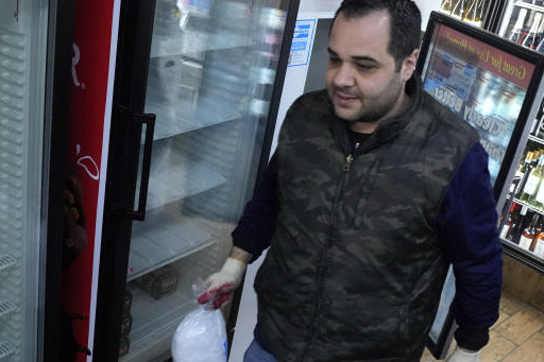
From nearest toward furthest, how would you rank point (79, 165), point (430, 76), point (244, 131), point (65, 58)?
1. point (65, 58)
2. point (79, 165)
3. point (244, 131)
4. point (430, 76)

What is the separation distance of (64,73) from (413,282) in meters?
1.08

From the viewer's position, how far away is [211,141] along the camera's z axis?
102 inches

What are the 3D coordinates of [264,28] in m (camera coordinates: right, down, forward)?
(-0.03, -0.55, 2.34)

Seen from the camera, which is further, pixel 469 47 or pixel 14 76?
pixel 469 47

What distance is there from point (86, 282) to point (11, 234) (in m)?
0.29

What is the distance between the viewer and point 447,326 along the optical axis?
2.74m

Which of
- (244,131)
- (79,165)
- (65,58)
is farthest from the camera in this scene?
(244,131)

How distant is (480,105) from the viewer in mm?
2859

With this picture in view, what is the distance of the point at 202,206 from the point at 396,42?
1337mm

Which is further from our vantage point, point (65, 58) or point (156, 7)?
point (156, 7)

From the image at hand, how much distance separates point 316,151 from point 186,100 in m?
0.83

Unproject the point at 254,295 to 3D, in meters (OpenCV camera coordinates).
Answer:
(-0.08, 0.50, 2.81)

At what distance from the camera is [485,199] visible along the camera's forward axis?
1664mm

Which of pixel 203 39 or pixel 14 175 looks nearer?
pixel 14 175

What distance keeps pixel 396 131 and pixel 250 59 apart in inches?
36.3

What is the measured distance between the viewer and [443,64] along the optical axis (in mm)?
3007

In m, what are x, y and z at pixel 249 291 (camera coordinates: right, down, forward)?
(-0.10, 0.47, 2.75)

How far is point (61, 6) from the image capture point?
5.19ft

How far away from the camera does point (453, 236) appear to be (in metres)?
1.68

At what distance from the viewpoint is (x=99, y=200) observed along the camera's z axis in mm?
1964

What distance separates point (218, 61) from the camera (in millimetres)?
2468

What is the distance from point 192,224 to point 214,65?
66 cm
